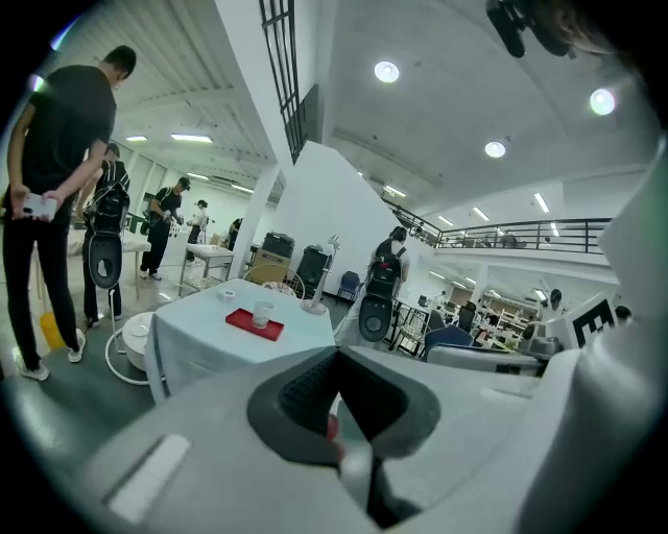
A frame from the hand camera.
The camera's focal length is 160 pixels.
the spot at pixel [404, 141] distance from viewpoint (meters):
3.92
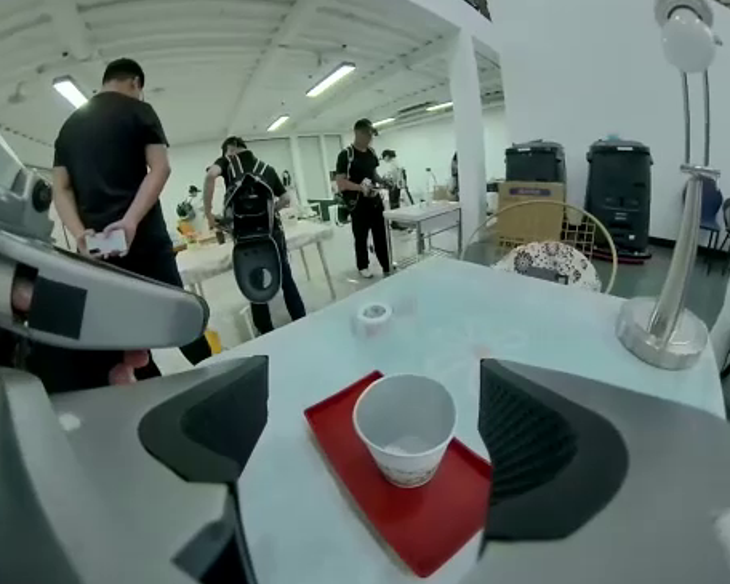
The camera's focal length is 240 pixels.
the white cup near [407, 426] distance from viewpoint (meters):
0.22
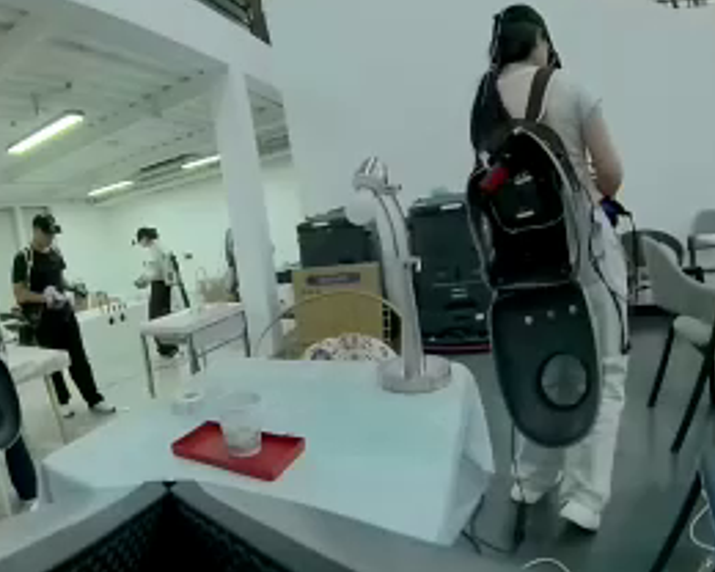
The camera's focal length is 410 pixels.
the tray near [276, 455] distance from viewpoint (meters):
0.60
